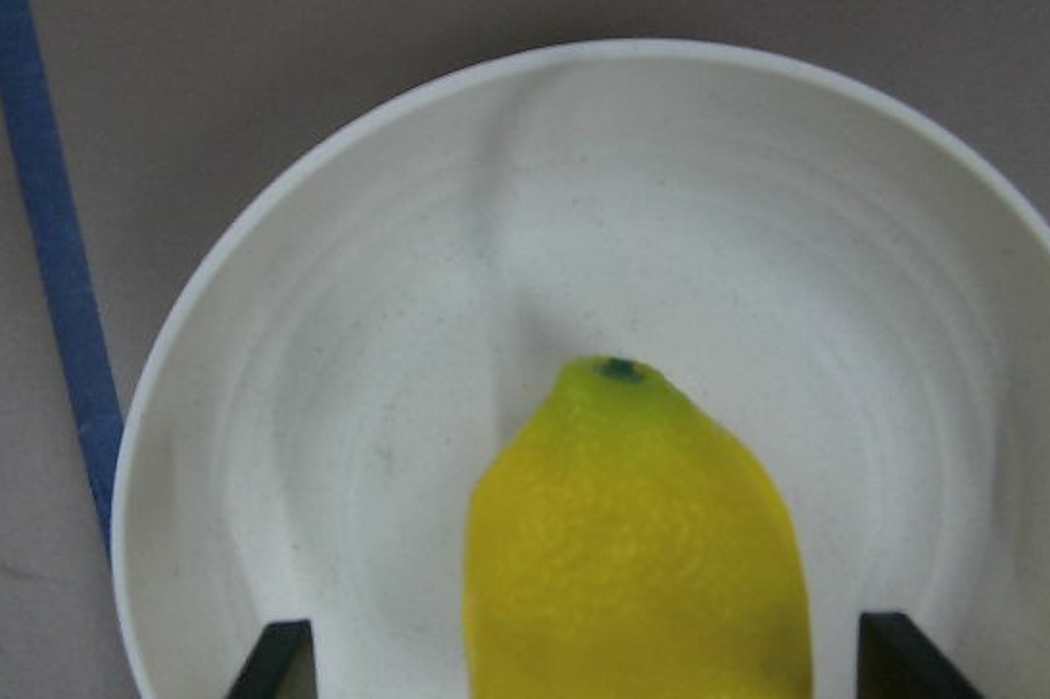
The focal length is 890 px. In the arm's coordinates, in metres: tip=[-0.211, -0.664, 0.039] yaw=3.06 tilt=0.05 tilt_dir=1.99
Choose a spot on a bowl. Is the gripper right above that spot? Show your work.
Bowl: pixel (738, 219)
Where the gripper would land: (581, 638)
Gap right in the picture ≈ 0.035 m
Gap up in the picture ≈ 0.073 m
Picture right, in the arm's axes = (cos(yaw), sin(yaw)) = (cos(3.06), sin(3.06)) = (-0.997, 0.082)
Picture up, in the arm's axes = (-sin(yaw), cos(yaw)) = (-0.082, -0.997)
Move = gap right × picture right + gap up × picture up = 0.035 × (-0.997, 0.082) + 0.073 × (-0.082, -0.997) = (-0.041, -0.070) m
Target = tip + move = (-0.211, -0.664) + (-0.041, -0.070) = (-0.252, -0.734) m
Length of the move = √((-0.041)² + (-0.070)²) = 0.081 m
Lined up (within 0.02 m)? 0.081 ≥ 0.02, so no
